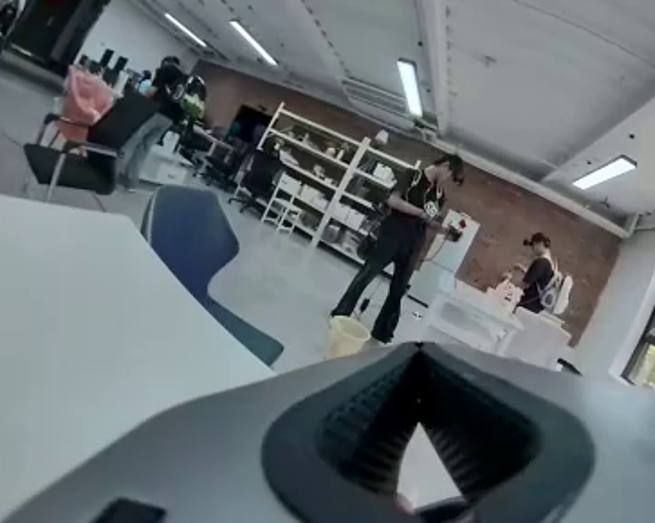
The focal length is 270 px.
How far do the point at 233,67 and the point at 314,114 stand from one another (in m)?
2.289

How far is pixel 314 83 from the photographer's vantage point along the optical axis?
4.238 meters

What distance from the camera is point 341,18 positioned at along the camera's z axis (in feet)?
8.121

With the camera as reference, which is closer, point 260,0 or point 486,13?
point 486,13

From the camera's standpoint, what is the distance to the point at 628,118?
1.098 meters

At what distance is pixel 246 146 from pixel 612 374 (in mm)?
6543

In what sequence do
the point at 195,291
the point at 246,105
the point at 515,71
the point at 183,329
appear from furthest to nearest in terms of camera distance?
the point at 246,105
the point at 515,71
the point at 195,291
the point at 183,329

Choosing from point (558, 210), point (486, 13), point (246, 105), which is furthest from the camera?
point (246, 105)

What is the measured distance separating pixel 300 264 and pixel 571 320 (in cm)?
407.5

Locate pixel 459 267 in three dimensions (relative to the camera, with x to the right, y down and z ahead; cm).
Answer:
(193.7, 14.8, 376.2)

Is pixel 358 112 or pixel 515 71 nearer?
pixel 515 71

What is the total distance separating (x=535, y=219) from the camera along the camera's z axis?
3.283 metres

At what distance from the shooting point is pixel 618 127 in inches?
49.94

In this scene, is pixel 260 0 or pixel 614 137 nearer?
pixel 614 137

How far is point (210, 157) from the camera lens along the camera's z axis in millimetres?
4815

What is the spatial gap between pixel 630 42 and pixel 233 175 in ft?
17.804

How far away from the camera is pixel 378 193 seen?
4.009m

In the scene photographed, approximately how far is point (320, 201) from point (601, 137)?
3.831 meters

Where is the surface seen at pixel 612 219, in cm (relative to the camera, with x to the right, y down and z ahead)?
(431.2, -45.7, 267.8)

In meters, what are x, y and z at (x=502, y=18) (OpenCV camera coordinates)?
(1.244, -1.877, 1.270)

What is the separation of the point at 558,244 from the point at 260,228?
4475mm

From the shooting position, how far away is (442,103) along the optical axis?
295.5cm

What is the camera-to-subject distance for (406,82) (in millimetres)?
2522
